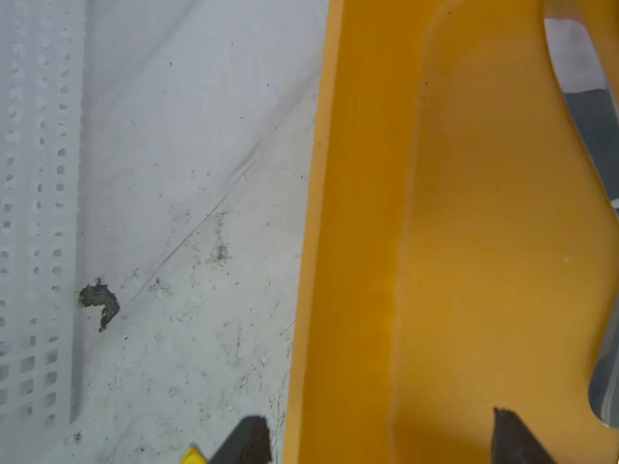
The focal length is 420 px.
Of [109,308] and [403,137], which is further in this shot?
[109,308]

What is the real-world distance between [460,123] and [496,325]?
8.0cm

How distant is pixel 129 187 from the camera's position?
0.854 ft

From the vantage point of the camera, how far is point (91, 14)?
0.919ft

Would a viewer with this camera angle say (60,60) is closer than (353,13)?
No

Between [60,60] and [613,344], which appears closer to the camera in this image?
[613,344]

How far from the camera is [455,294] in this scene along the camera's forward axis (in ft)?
0.556

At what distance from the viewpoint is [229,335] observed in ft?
0.741

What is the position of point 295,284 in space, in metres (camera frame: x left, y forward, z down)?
(0.005, 0.209, 0.023)

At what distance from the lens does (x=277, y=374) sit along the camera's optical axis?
0.213 metres

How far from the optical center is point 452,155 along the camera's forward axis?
0.171 metres

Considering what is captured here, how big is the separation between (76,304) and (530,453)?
0.849ft

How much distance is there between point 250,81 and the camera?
0.224m

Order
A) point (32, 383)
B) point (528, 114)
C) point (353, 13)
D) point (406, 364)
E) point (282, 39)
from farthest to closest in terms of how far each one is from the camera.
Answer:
1. point (32, 383)
2. point (282, 39)
3. point (406, 364)
4. point (528, 114)
5. point (353, 13)

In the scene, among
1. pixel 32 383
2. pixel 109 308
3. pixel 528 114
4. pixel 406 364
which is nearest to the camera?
pixel 528 114

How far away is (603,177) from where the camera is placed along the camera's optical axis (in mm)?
142

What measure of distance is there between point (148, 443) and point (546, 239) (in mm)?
224

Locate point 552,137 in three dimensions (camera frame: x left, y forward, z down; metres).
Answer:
(-0.098, 0.152, -0.035)

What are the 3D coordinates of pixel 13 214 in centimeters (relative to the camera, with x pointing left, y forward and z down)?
(13.9, 22.5, -0.9)

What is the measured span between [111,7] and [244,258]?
17.6cm

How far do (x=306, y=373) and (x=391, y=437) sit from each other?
0.074 meters

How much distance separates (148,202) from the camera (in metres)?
0.254

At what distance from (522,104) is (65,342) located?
0.264 m
